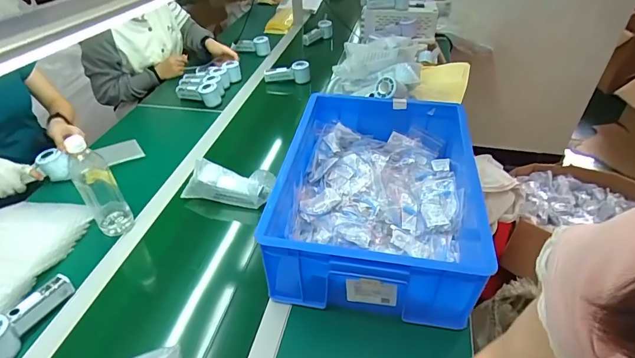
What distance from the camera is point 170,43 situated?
1349 mm

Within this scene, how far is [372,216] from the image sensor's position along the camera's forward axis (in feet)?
2.386

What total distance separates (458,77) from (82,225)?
41.64 inches

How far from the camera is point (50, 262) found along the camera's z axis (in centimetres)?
72.5

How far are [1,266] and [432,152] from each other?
0.883 m

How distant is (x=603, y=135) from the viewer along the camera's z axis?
2030 mm

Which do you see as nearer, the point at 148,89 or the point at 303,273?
the point at 303,273

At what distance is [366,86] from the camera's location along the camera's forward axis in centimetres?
103.9

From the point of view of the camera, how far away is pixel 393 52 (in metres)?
1.010

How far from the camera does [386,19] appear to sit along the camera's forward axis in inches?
51.86

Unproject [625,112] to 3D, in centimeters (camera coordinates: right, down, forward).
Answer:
(161.9, -34.9, 201.6)

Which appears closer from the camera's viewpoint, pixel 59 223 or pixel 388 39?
pixel 59 223

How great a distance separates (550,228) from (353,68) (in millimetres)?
835

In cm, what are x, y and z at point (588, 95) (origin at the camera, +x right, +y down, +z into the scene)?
(127.6, -39.1, 180.8)

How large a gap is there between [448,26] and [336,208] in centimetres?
97.6

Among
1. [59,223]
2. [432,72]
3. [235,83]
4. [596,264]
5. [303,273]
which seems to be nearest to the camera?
[596,264]

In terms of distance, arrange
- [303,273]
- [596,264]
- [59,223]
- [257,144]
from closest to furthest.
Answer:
[596,264], [303,273], [59,223], [257,144]

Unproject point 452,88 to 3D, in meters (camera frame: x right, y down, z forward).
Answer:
(0.409, -0.273, 1.162)

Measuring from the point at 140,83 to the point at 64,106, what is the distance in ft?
0.906

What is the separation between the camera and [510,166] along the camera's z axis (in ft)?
6.232

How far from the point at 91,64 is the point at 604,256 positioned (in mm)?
1403

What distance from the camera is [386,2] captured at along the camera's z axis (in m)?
1.300
